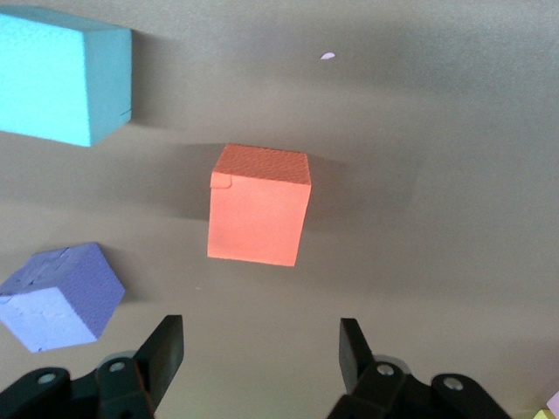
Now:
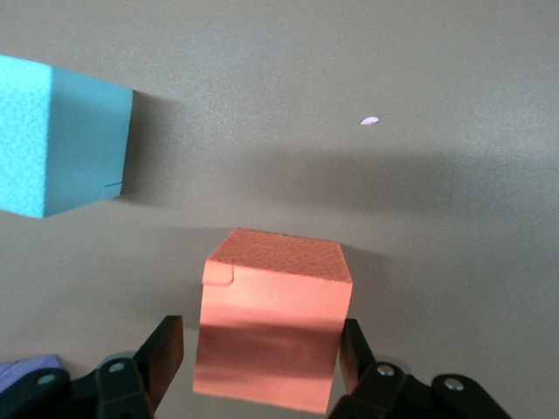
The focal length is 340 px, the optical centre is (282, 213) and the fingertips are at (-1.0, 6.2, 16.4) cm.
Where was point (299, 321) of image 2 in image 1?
[275, 212]
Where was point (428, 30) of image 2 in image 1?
out of view
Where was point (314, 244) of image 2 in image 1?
[286, 156]
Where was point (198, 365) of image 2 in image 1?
[210, 240]
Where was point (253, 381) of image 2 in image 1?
[246, 249]
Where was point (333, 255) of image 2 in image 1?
[300, 164]
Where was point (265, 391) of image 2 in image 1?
[254, 254]
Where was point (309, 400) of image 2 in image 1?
[283, 259]
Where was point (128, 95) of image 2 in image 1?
[129, 35]
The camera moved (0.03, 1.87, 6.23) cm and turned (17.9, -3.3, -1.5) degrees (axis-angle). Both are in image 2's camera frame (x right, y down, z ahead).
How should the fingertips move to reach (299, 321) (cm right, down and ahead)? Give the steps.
Same point in image 1: (275, 212)
Lens distortion: small
Without the rotation = (275, 212) rotated by (-17.9, 3.3, 1.5) degrees = (293, 322)
Disparity in x = 293 - 299 = -6 px, too small to triangulate
Estimated depth ≈ 13.8 cm
Right of the camera = (x - centre x) × depth / focal length = (299 - 282) × 13.8 / 340 = 0.7 cm
Down from the camera = (y - centre y) × depth / focal length = (321 - 213) × 13.8 / 340 = 4.4 cm
From the fingertips = (right, down, depth) - fingertips = (0.7, 4.4, 13.8) - (-1.0, 6.2, 16.4) = (1.7, -1.8, -2.6) cm
Would closing now pinch that exact spot? no
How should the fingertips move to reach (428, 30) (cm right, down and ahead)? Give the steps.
Same point in image 1: out of view, so can't triangulate
Estimated depth ≈ 16.6 cm
Right of the camera = (x - centre x) × depth / focal length = (428 - 282) × 16.6 / 340 = 7.1 cm
Down from the camera = (y - centre y) × depth / focal length = (30 - 213) × 16.6 / 340 = -8.9 cm
From the fingertips = (right, down, depth) - fingertips = (7.1, -8.9, 16.6) - (-1.0, 6.2, 16.4) = (8.1, -15.1, 0.2) cm
Would closing now pinch that exact spot? no
